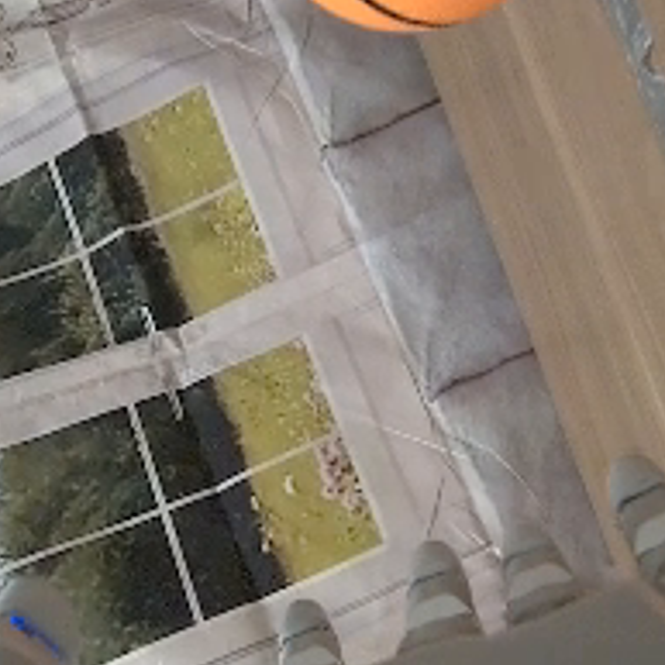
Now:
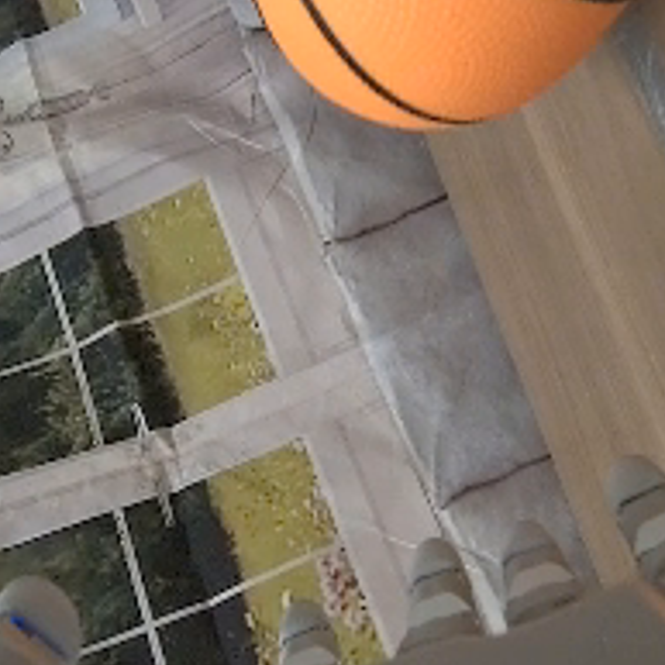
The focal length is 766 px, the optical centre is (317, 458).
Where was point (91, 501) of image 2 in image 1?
[105, 397]
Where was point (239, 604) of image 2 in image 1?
[245, 489]
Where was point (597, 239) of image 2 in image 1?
[570, 135]
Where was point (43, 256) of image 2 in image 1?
[50, 163]
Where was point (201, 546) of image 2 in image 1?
[208, 436]
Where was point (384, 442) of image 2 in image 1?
[378, 339]
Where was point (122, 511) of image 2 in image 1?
[134, 406]
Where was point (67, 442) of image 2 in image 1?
[81, 342]
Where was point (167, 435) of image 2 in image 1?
[174, 335]
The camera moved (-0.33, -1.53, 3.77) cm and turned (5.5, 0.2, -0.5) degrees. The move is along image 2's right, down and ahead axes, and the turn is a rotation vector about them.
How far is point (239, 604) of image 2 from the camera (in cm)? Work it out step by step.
In image 1: (245, 489)
Lens distortion: small, but non-square pixels can throw off triangulation
Estimated depth ≈ 46.4 cm
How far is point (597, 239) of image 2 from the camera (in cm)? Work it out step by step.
In image 1: (570, 135)
Lens distortion: small, but non-square pixels can throw off triangulation
Estimated depth ≈ 32.1 cm
